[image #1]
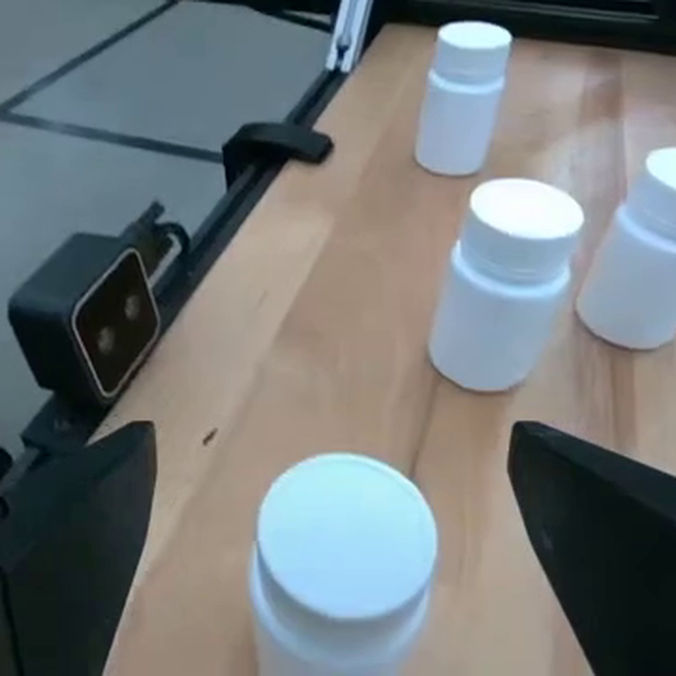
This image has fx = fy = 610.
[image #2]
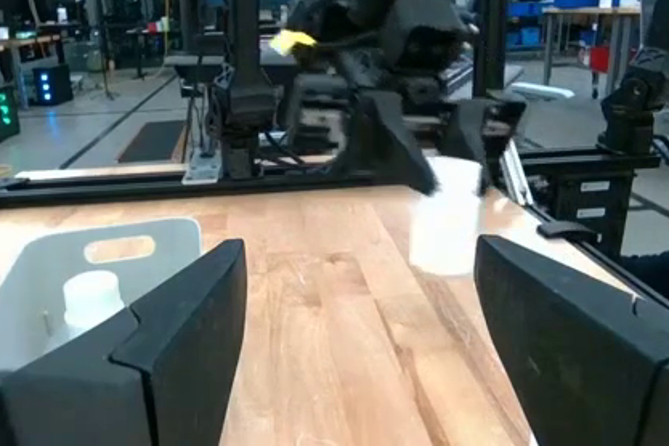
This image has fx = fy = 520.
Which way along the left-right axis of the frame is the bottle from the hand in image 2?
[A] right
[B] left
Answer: [B] left
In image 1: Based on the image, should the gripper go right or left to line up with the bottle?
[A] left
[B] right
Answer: [B] right
